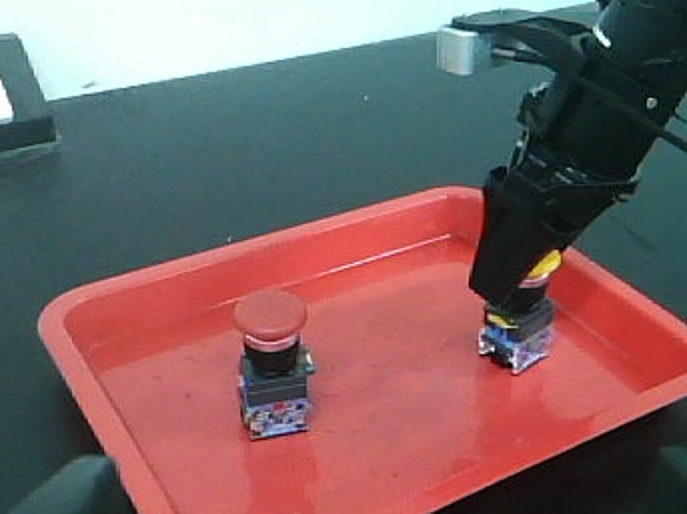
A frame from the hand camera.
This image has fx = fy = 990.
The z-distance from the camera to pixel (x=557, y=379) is 57.9cm.
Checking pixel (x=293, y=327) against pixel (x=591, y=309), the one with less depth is pixel (x=293, y=327).
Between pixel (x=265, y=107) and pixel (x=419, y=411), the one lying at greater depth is pixel (x=265, y=107).
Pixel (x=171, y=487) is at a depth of 50.6cm.
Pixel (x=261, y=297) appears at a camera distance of 51.7cm.
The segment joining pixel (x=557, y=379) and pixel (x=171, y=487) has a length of 23.0cm.
